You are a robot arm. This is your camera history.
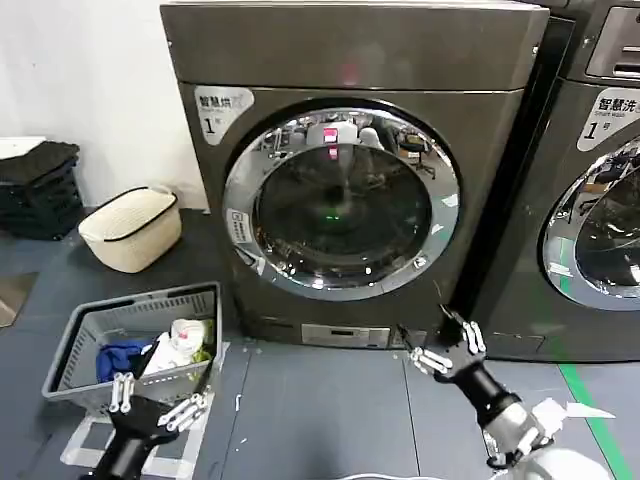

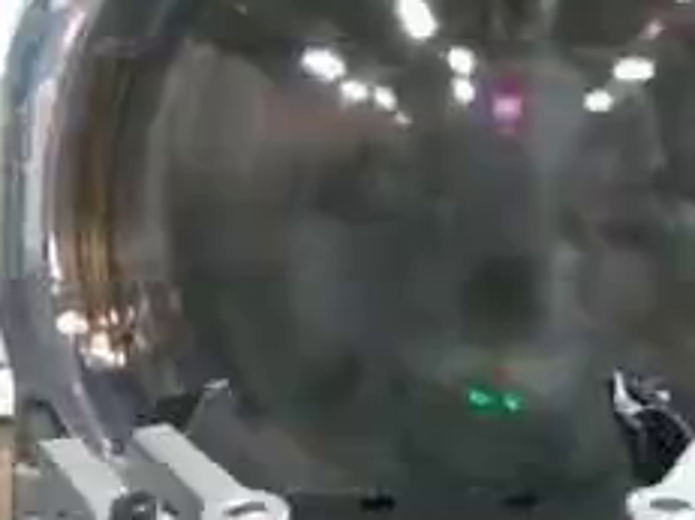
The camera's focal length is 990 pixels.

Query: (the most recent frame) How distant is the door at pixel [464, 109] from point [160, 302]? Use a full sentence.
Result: The segment joining point [160, 302] and the door at pixel [464, 109] has a length of 217 mm.
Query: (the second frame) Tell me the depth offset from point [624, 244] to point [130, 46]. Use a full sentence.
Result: Behind point [624, 244], at a greater camera distance, sits point [130, 46], by 82 mm.
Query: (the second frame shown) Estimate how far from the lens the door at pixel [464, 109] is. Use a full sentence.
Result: The image puts the door at pixel [464, 109] at a depth of 521 mm.
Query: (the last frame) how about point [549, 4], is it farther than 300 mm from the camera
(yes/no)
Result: yes
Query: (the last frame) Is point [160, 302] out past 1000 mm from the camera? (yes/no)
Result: no
